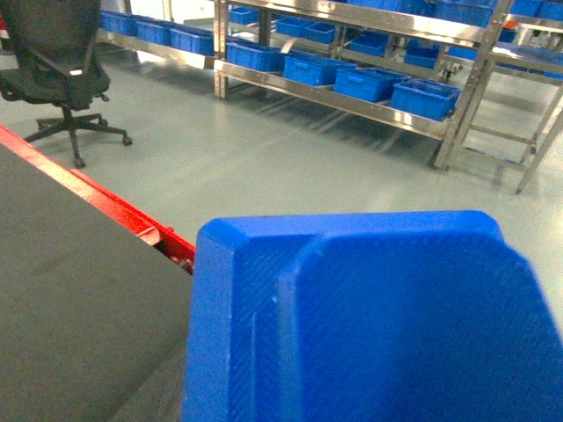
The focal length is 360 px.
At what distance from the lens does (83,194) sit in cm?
55.2

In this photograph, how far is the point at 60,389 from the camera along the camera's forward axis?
12.47 inches

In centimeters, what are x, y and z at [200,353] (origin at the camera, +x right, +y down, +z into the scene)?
(-2.0, 3.0, 7.9)

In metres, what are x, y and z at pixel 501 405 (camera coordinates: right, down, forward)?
(0.043, 0.038, 0.072)

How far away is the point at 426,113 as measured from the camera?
2.321 m

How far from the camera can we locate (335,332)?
64mm

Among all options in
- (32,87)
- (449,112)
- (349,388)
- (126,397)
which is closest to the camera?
(349,388)

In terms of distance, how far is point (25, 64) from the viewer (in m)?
1.808

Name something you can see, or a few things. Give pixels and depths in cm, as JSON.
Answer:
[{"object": "office chair", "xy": [62, 66], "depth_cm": 186.6}]

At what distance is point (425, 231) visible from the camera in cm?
7.2

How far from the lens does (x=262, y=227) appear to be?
8.4 cm

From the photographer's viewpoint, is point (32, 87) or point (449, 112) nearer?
point (32, 87)

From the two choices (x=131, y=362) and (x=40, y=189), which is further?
(x=40, y=189)

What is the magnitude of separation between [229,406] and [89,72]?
2402 millimetres

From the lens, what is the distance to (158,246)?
20.20 inches

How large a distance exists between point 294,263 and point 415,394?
1.52 inches

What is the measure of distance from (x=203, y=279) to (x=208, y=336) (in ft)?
0.050
